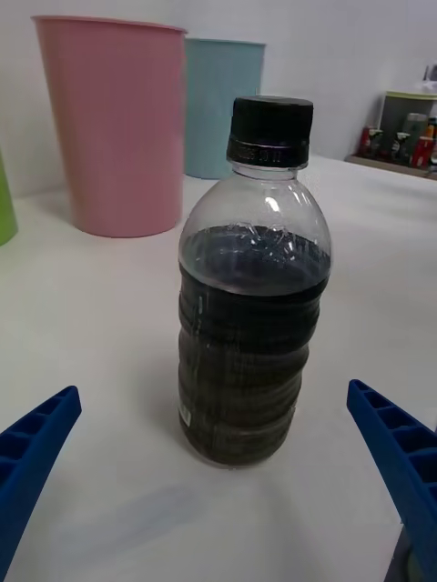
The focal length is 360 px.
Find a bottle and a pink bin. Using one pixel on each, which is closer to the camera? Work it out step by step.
Bottle: at (253, 292), depth: about 13.9 cm
Pink bin: at (115, 122), depth: about 38.3 cm
Depths: 13.9 < 38.3
Closer: bottle
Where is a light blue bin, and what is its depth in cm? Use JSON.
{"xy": [221, 105], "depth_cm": 61.7}
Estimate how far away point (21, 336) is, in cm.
29.1
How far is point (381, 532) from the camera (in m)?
0.18
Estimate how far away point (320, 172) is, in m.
0.78
